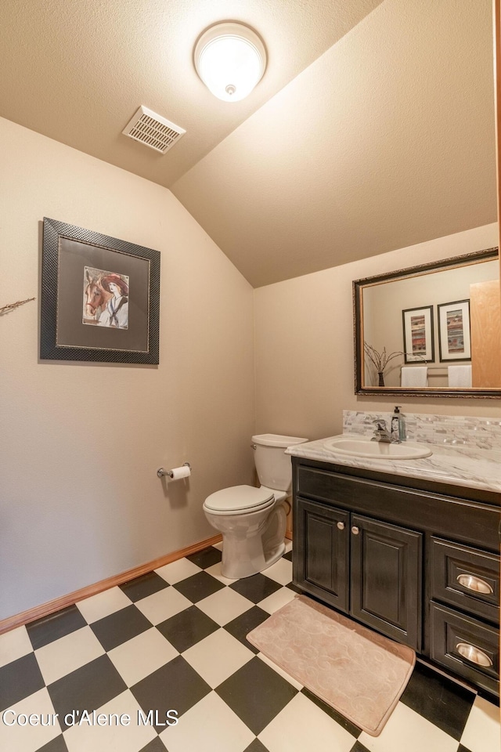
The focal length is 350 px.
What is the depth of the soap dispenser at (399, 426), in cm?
189.2
